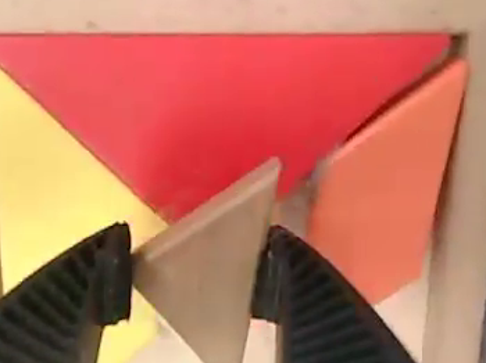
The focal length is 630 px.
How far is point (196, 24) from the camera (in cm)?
13.4
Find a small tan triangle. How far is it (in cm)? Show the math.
Position in the image: (195, 272)
Opposite edges: (136, 252), (255, 275)
Apparent size = sqrt((255 - 136)**2 + (275 - 252)**2) = 121 px
Real size ~ 2.4 cm
Depth = focal length * real size / apparent size = 630 * 2.4 / 121 = 12.5 cm
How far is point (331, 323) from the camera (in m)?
0.101
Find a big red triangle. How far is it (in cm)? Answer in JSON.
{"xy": [182, 112], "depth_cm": 13.9}
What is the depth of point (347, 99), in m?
0.135
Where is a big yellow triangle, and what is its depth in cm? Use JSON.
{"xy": [59, 196], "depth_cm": 15.0}
